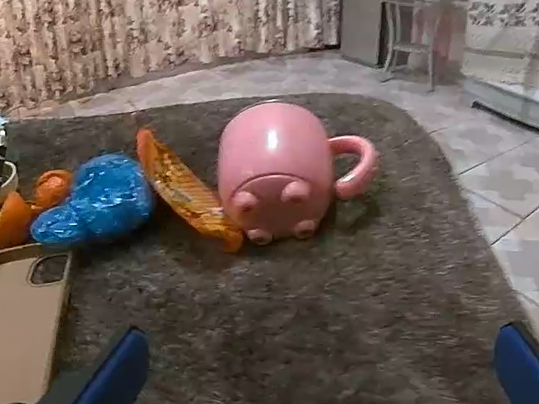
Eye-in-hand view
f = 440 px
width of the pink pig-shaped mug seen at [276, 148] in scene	8.4 cm
